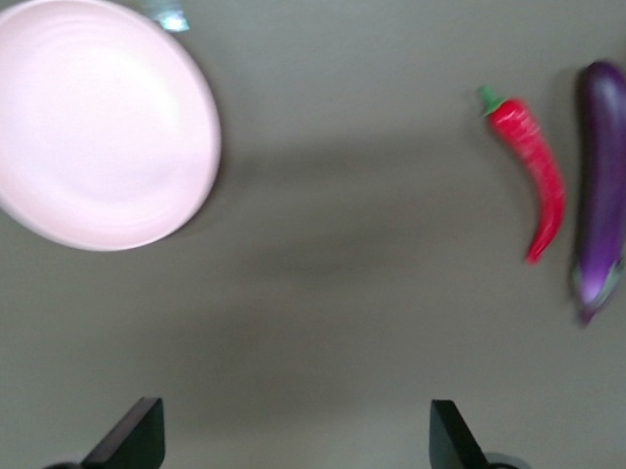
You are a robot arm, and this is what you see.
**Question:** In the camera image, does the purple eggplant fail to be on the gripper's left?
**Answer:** yes

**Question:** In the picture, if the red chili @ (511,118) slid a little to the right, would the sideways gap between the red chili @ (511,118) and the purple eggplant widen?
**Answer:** no

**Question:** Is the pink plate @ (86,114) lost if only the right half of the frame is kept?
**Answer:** yes

